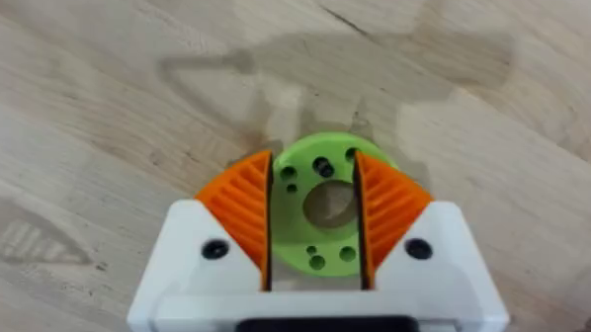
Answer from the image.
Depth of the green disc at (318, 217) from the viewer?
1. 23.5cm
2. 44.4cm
1
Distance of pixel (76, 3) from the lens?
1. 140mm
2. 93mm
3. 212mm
3
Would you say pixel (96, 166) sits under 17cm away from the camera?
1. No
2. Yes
1
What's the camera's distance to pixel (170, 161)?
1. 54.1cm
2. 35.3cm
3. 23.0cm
3
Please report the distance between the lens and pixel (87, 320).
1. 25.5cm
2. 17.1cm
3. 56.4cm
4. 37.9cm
1
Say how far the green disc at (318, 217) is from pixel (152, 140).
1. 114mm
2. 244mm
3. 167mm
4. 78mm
1
